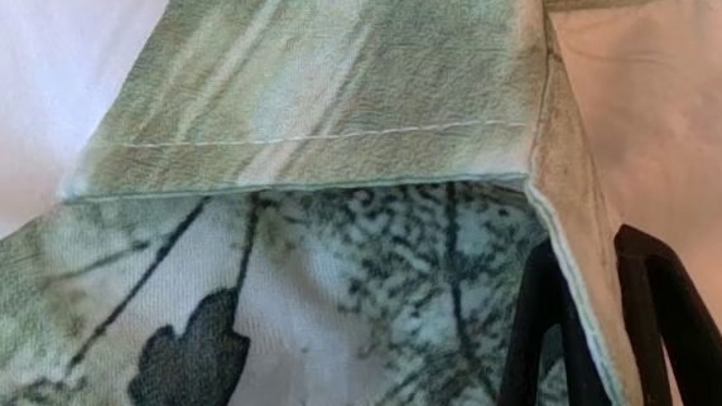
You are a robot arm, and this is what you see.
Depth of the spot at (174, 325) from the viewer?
about 14.4 centimetres
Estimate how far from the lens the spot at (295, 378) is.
about 14.4 centimetres
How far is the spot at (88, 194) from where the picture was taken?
about 14.9 centimetres
